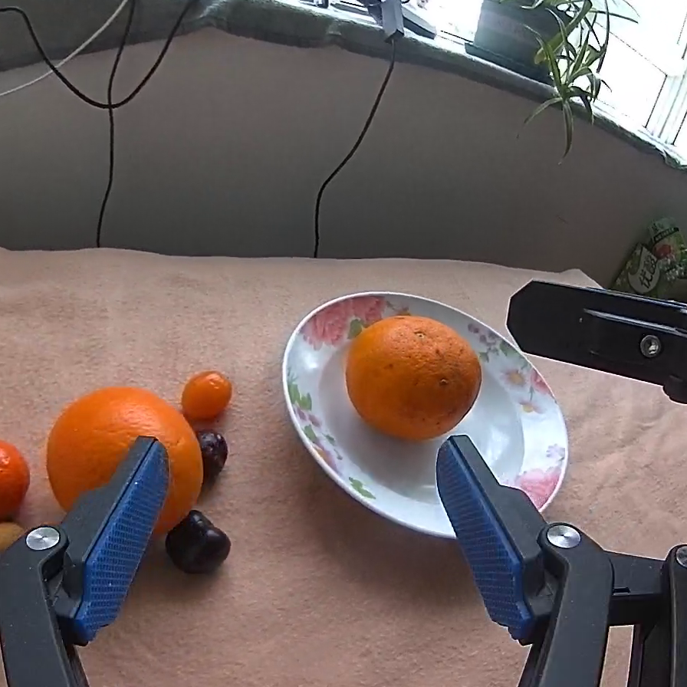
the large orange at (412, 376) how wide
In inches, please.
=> Roughly 2.8 inches.
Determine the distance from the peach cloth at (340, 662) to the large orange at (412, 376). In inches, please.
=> It's about 5.4 inches.
